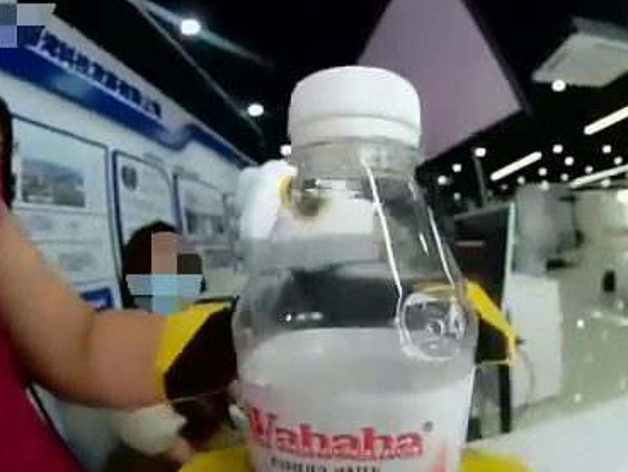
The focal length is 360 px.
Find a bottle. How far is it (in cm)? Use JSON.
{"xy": [354, 328], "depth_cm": 6.1}
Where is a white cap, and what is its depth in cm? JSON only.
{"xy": [342, 103], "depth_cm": 6.8}
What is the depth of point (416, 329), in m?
0.062
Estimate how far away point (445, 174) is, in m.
4.888
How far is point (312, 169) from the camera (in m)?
0.073
